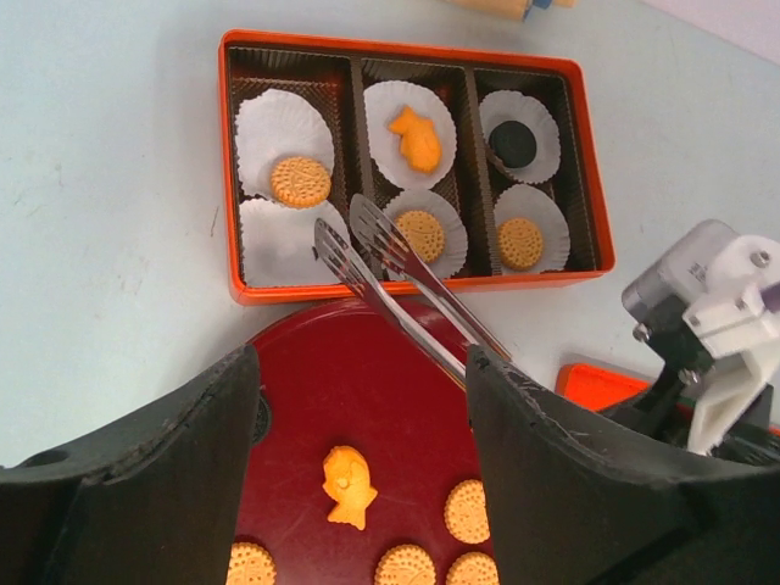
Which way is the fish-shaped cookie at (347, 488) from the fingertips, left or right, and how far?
0.5 in to the left.
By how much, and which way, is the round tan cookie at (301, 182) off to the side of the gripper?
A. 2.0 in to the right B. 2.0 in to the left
B. 2.0 in to the left
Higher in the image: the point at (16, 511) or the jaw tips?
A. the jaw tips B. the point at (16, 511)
A. the jaw tips
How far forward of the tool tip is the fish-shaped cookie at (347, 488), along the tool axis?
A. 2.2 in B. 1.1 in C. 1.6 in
A. 2.2 in
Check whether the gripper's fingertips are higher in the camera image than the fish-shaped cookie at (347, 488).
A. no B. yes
B. yes
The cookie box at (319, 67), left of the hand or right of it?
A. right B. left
B. left
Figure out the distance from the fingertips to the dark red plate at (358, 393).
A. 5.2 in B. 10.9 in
B. 10.9 in
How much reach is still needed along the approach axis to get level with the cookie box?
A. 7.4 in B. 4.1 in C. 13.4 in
C. 13.4 in
